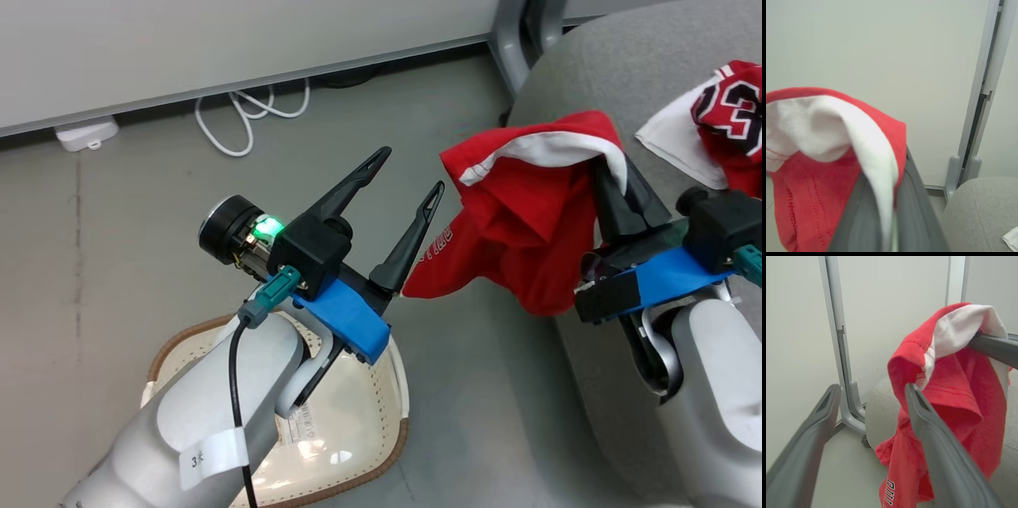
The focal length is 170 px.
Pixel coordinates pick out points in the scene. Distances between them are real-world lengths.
What distance is there between the spot at (1014, 299) and the spot at (876, 404)? No need to be exact. ~1.24 meters.
depth of the spot at (861, 298)
No need to be exact. ~0.71 meters.
Depth to the spot at (1006, 366), please. No need to be exact. ~0.17 meters.
How far off is the spot at (785, 375) from whoever took this picture? No need to be exact. ~0.54 meters.
Give the depth of the spot at (920, 420) relative to the camera. No need to be exact. ~0.08 meters.
Less than 0.67 meters from the camera: is that where the spot at (932, 300) is? No.
What's the distance from my viewpoint to the spot at (876, 404)? No need to be exact. ~0.54 meters.
